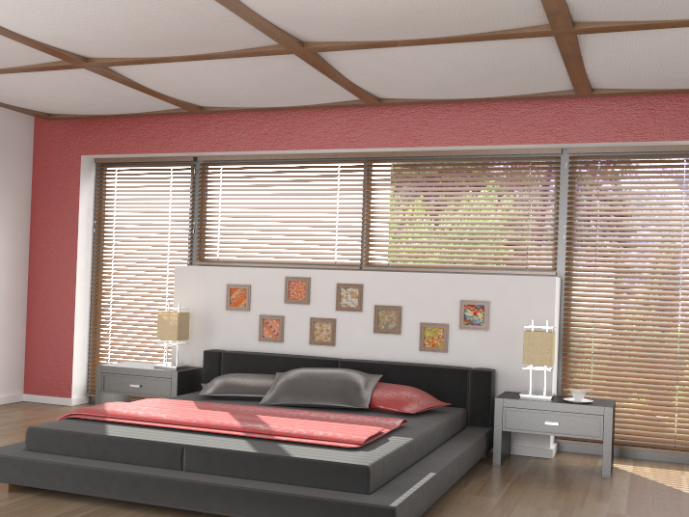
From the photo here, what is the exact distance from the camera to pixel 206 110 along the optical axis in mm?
6414

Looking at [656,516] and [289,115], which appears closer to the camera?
[656,516]

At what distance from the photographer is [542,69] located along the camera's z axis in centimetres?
491

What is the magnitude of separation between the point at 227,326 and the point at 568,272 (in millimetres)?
2540

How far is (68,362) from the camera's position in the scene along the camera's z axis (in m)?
7.09

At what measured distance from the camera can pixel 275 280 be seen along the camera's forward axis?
638cm

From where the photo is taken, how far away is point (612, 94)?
5.48m

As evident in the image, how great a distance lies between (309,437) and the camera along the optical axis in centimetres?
416

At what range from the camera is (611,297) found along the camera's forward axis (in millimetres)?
5843

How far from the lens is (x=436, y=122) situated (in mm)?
6128

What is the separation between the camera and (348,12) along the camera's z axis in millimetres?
3888

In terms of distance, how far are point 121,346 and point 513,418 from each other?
347cm

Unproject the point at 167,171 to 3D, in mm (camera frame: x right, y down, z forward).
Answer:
(-1479, -729, 7124)

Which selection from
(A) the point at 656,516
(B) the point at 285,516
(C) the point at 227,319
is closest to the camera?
(B) the point at 285,516

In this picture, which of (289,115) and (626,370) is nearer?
(626,370)

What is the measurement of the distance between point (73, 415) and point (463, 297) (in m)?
2.70

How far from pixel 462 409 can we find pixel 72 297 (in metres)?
3.46

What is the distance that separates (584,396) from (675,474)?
2.60ft

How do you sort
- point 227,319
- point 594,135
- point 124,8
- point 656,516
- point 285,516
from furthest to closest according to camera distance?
point 227,319 → point 594,135 → point 656,516 → point 124,8 → point 285,516

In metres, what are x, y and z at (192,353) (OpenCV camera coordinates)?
(-1.18, 0.74, 6.59)

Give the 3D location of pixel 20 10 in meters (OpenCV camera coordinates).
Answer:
(-1.55, -1.19, 4.07)

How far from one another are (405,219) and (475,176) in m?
0.60

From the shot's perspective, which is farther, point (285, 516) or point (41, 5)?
point (41, 5)
